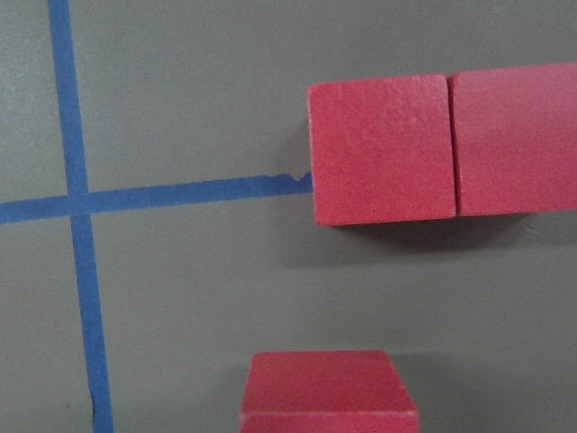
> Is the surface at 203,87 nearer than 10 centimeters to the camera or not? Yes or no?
no
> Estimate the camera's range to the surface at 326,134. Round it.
approx. 17 centimeters
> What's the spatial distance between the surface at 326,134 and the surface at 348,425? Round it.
approx. 10 centimeters
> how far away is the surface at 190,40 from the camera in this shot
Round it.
approx. 22 centimeters
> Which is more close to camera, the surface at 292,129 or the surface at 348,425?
the surface at 348,425
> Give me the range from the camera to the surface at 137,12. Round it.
approx. 22 centimeters
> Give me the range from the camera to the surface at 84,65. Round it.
approx. 23 centimeters
